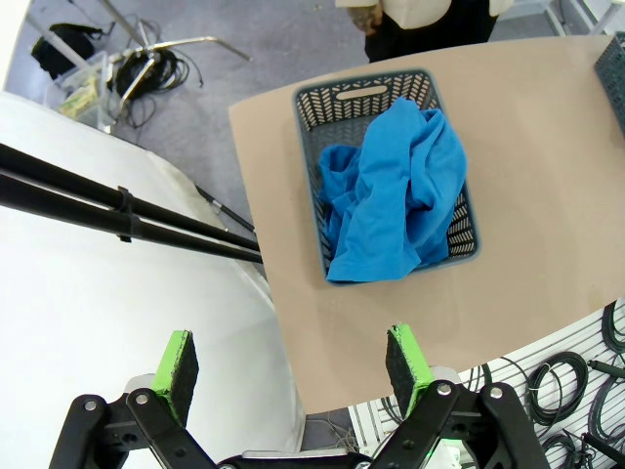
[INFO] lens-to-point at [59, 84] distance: 180.2 centimeters
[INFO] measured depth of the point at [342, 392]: 56.6 centimeters
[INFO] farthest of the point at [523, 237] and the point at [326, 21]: The point at [326, 21]
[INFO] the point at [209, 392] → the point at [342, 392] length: 30.0 centimeters
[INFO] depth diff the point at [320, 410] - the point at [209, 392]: -11.6 centimeters
